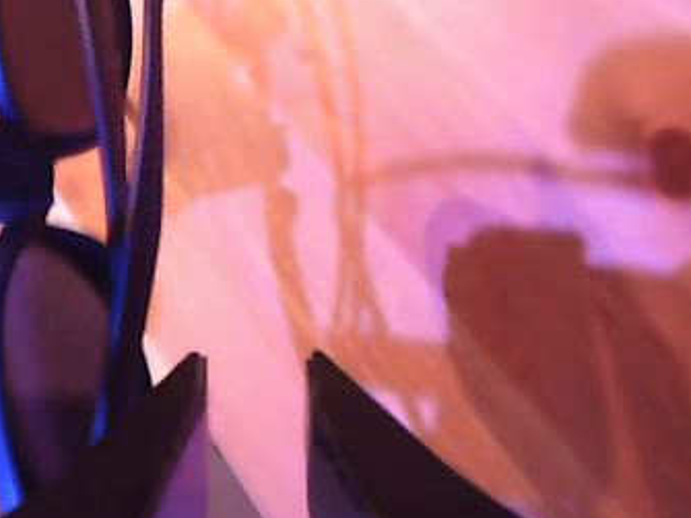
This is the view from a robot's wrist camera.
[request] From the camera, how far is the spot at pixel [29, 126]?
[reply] roughly 174 millimeters
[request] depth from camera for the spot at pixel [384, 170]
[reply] roughly 268 millimeters
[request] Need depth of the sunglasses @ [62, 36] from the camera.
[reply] roughly 184 millimeters
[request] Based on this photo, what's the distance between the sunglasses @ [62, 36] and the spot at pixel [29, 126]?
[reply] roughly 23 millimeters
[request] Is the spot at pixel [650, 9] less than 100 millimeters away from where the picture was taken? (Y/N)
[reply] N
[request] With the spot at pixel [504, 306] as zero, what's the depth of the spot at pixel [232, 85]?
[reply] roughly 49 millimeters
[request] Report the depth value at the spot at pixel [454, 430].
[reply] roughly 253 millimeters
